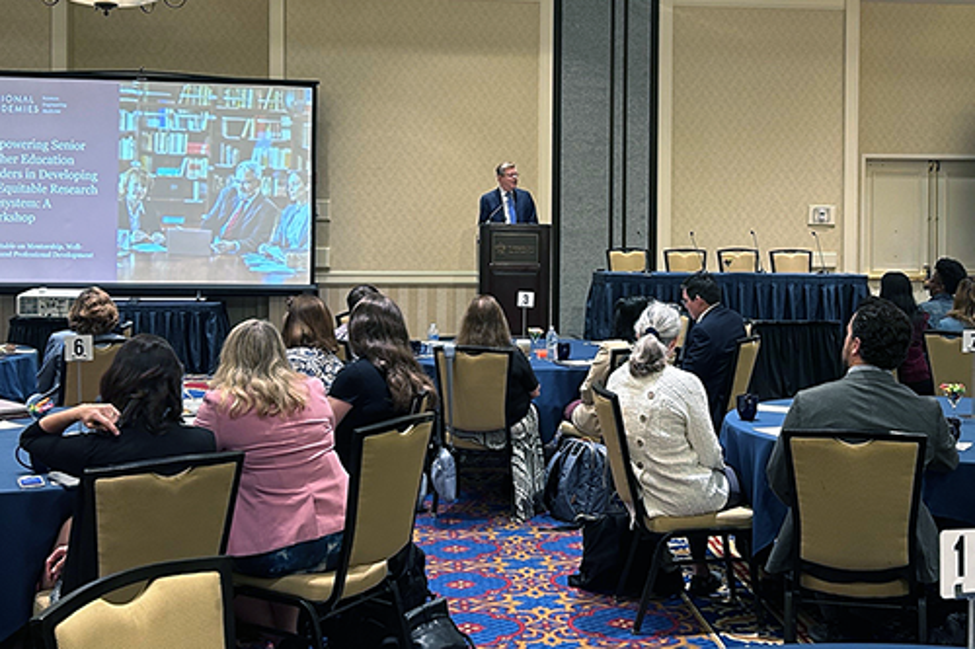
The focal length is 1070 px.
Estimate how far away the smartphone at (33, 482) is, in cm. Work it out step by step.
Edges: (16, 481), (46, 481)
True span across the line of sight ≈ 8.1 cm
Span in pixels = 46 − 16 = 30 px
Depth = focal length × true span / span in pixels = 1070 × 8.1 / 30 = 288.9 cm
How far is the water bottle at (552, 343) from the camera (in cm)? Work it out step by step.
Edges: (552, 325), (552, 360)
True span across the line of sight ≈ 21.7 cm
Span in pixels = 360 − 325 = 35 px
Depth = focal length × true span / span in pixels = 1070 × 21.7 / 35 = 663.4 cm
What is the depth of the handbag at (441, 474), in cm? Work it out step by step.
Edges: (443, 446), (443, 501)
True span across the line of sight ≈ 22.9 cm
Span in pixels = 501 − 446 = 55 px
Depth = focal length × true span / span in pixels = 1070 × 22.9 / 55 = 445.5 cm
